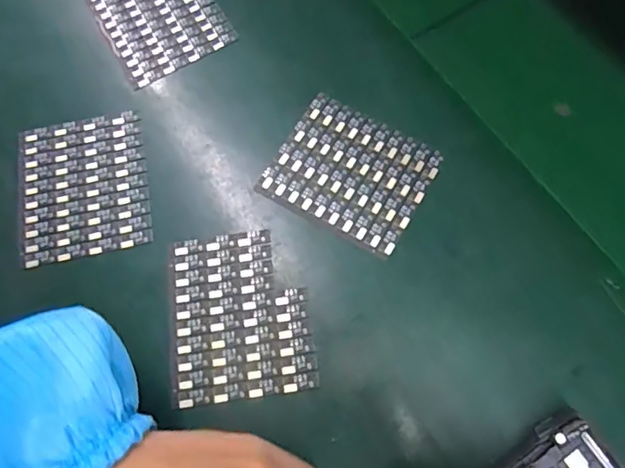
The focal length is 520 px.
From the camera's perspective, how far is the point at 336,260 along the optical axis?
325 mm

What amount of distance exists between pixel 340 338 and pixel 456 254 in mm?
88

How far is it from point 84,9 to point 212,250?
8.65 inches

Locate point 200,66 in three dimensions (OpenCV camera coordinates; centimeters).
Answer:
(-8.1, -12.1, 37.9)

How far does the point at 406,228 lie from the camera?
0.328m

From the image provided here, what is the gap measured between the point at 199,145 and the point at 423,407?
8.59 inches

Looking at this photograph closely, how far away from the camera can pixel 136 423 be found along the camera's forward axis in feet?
0.781

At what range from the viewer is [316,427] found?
0.974 ft

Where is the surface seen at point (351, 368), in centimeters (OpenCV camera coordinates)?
(2.3, 7.7, 30.4)

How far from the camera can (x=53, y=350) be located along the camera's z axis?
0.778 ft

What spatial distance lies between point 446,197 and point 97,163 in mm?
231

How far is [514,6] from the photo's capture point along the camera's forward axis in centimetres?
39.8

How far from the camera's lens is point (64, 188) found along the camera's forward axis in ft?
1.155

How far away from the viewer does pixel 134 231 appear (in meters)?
0.341

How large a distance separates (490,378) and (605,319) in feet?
0.253

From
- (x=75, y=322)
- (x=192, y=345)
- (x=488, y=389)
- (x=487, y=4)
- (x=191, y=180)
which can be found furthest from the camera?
(x=487, y=4)

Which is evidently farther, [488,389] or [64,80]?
[64,80]

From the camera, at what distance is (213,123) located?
1.184 ft

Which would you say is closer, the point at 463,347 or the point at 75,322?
the point at 75,322

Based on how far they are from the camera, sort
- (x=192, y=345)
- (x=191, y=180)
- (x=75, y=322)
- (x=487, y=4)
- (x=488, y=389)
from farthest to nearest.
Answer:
(x=487, y=4) > (x=191, y=180) > (x=192, y=345) > (x=488, y=389) > (x=75, y=322)

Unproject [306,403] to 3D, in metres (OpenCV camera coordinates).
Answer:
(-0.003, 0.096, 0.301)

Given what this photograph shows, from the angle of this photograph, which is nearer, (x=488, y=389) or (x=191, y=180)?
(x=488, y=389)

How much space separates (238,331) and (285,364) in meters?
0.034
